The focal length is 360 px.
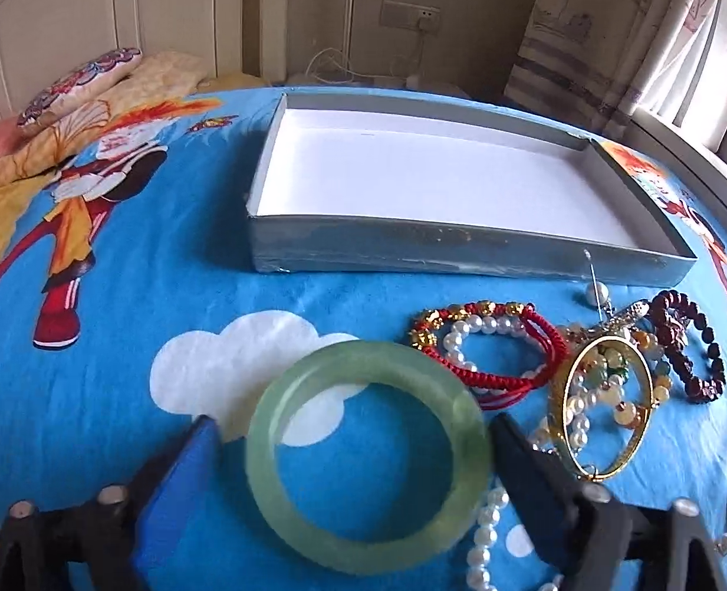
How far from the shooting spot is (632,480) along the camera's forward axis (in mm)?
110

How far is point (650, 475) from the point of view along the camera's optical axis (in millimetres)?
111

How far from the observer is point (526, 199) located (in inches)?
9.13

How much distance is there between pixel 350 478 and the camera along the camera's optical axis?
0.357ft

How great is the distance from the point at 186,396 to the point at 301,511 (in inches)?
2.36

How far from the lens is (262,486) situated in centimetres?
9.7

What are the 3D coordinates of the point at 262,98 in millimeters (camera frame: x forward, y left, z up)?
(322, 100, 202)

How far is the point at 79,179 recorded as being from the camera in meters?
0.216

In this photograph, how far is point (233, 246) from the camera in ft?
0.572

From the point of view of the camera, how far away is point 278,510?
9.3cm

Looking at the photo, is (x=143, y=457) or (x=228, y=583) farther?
(x=143, y=457)

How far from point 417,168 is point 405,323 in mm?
132

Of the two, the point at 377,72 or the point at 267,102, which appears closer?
the point at 267,102

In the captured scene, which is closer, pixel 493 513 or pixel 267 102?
pixel 493 513

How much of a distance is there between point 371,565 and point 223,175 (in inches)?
8.99

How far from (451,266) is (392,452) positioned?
0.296ft

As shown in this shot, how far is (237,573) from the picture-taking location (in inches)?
3.26

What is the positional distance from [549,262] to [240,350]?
153 millimetres

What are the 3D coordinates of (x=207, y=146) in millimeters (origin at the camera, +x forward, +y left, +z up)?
(247, 119, 117)

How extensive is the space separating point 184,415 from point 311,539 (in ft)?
0.210

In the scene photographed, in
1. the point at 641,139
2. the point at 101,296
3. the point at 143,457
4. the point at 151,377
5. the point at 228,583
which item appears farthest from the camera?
the point at 641,139

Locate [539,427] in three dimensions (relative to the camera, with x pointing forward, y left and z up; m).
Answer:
(0.118, -0.067, -0.048)

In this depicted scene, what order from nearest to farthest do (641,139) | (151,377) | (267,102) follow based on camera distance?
(151,377) < (267,102) < (641,139)
